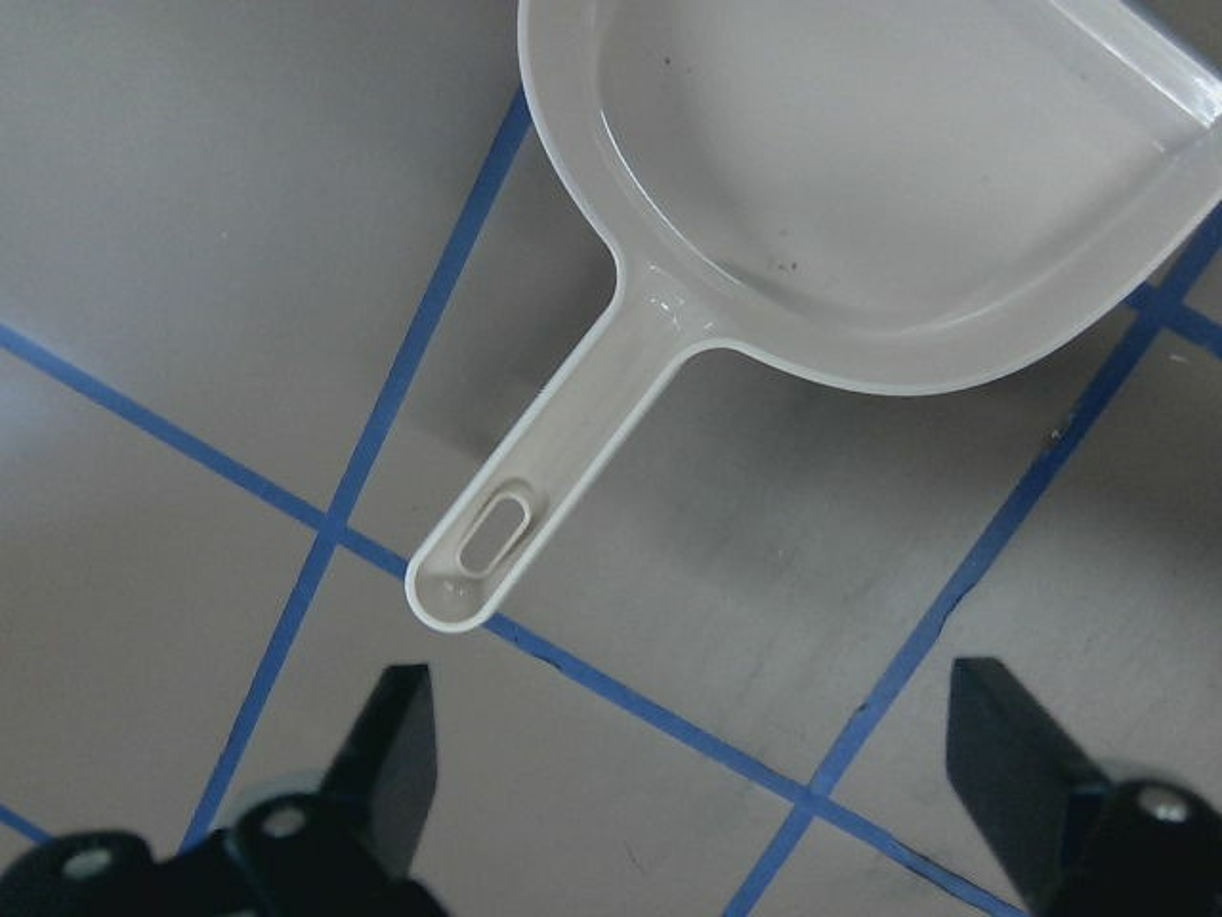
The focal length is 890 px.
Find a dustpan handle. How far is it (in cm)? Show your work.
Location: (478, 553)
Edge pixels: (421, 620), (683, 289)
Apparent size = sqrt((683 - 421)^2 + (620 - 289)^2) = 422 px
True size: about 13.7 cm
Distance = focal length * true size / apparent size = 890 * 13.7 / 422 = 28.9 cm
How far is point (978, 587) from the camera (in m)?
0.351
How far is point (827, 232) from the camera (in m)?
0.323
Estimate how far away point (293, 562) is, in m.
0.393
